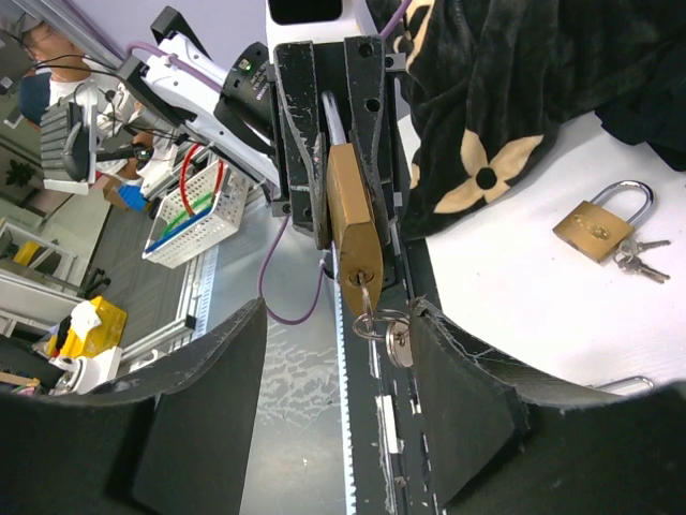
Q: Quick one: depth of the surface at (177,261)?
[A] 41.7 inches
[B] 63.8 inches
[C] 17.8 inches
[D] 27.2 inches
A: A
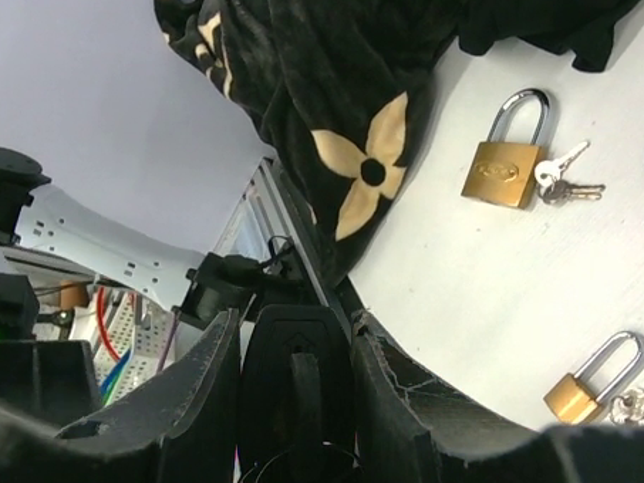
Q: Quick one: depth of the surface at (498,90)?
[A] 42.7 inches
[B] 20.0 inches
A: B
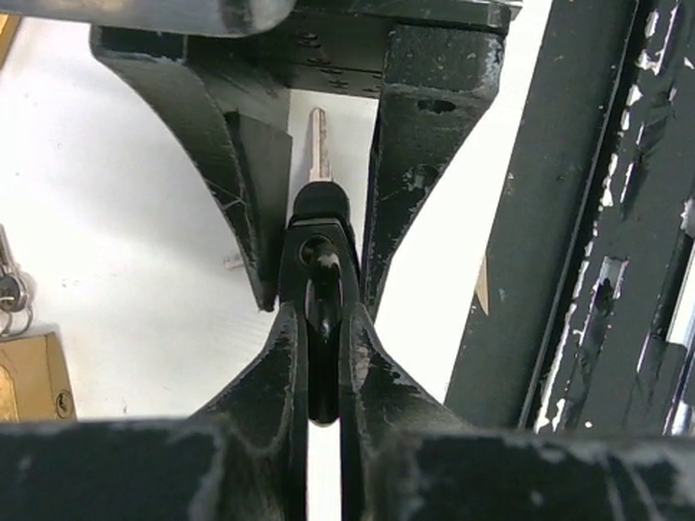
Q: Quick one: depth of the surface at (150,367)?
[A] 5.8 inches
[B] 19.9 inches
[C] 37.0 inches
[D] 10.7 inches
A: D
